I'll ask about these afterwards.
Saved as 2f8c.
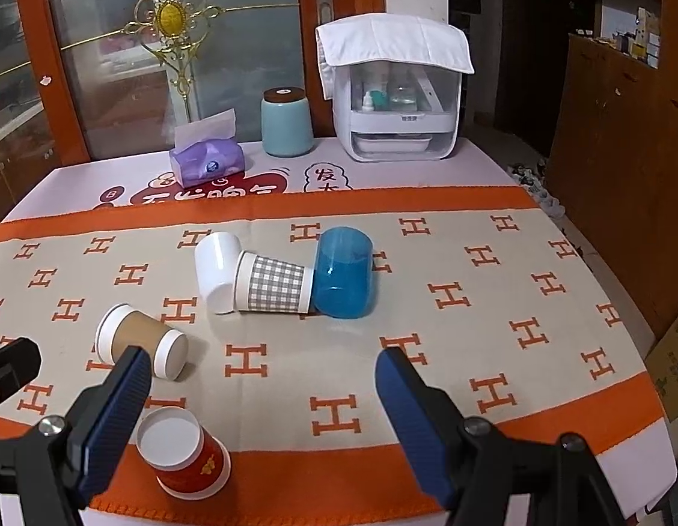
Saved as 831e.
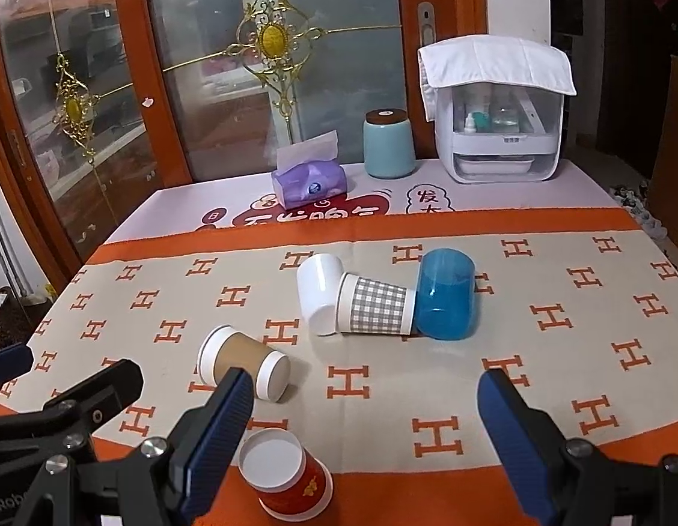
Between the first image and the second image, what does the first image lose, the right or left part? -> Left.
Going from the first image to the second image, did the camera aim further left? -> Yes.
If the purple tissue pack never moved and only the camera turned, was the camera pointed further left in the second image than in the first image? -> Yes.
